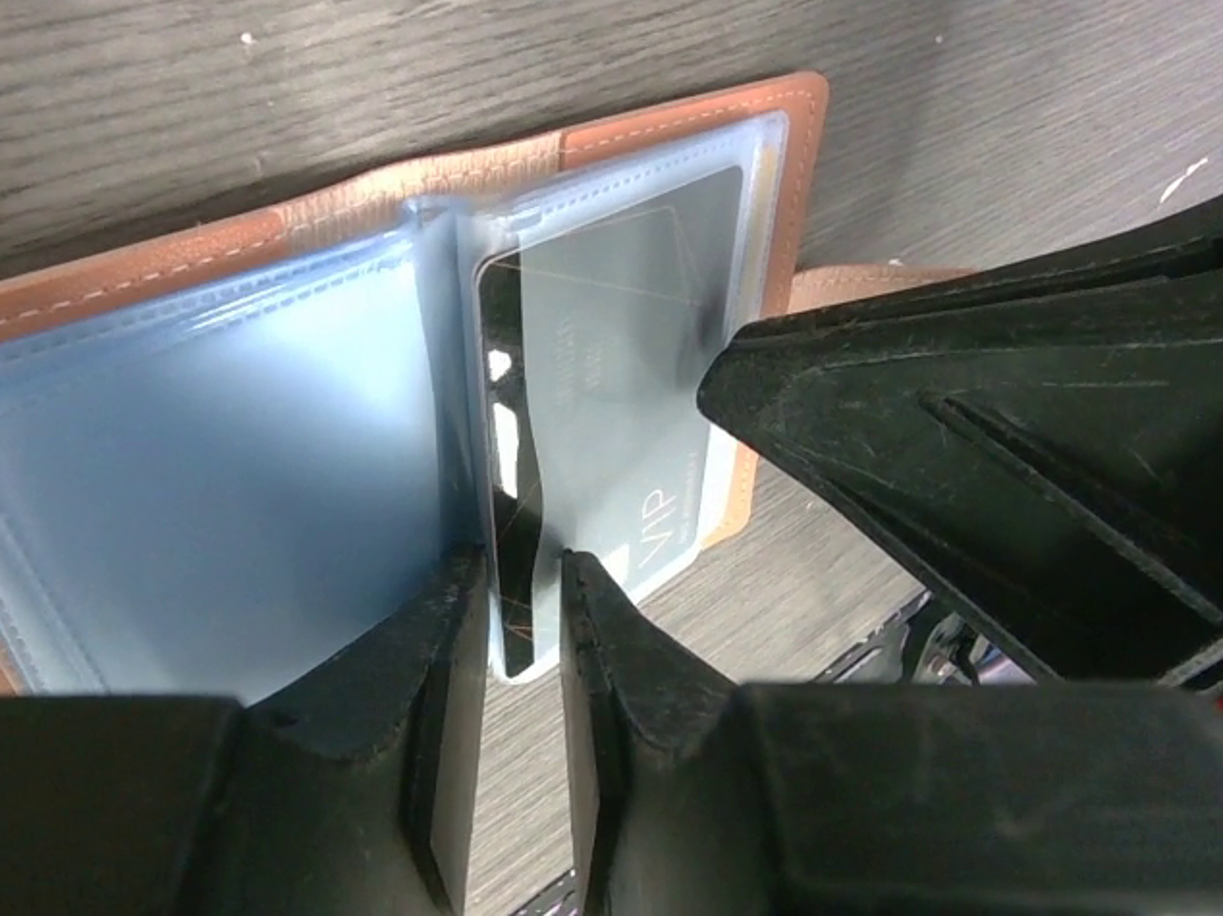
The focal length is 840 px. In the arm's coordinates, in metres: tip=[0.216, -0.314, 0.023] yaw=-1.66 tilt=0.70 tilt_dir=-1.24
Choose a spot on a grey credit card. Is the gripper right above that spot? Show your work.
Grey credit card: pixel (602, 299)
Spot straight below the gripper: (516, 556)
Gap right in the image ≈ 0.018 m
Gap up in the image ≈ 0.045 m
Image right, in the arm's axes = (cos(yaw), sin(yaw)) = (cos(-1.66), sin(-1.66)) = (-0.089, -0.996)
Image up, in the arm's axes = (-sin(yaw), cos(yaw)) = (0.996, -0.089)
Move = gap right × image right + gap up × image up = 0.018 × (-0.089, -0.996) + 0.045 × (0.996, -0.089) = (0.043, -0.022) m
New position = tip + move = (0.216, -0.314) + (0.043, -0.022) = (0.259, -0.336) m
Length of the move = √(0.043² + (-0.022)²) = 0.048 m
Lined up (within 0.02 m)? 0.048 ≥ 0.02, so no
